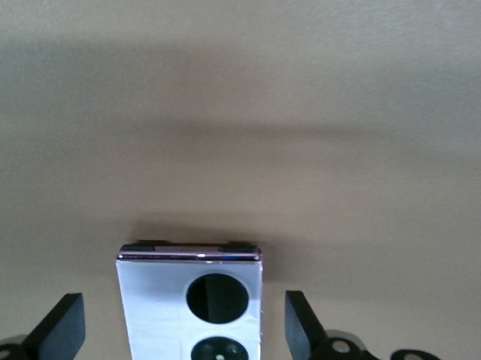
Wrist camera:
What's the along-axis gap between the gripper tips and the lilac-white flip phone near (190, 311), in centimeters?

1.0 centimeters.

